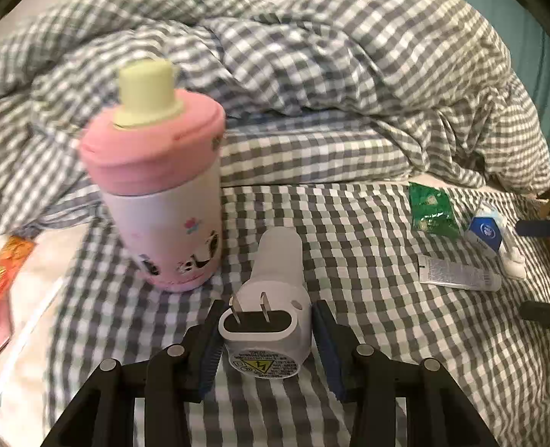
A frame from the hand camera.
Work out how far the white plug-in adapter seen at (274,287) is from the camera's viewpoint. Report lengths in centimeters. 11.0
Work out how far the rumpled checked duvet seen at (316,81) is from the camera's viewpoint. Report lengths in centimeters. 17.7
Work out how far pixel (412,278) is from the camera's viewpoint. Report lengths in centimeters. 18.5
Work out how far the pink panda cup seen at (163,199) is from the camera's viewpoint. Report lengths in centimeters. 10.6
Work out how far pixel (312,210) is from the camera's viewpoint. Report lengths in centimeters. 23.6
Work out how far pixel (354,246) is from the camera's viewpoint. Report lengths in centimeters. 20.5
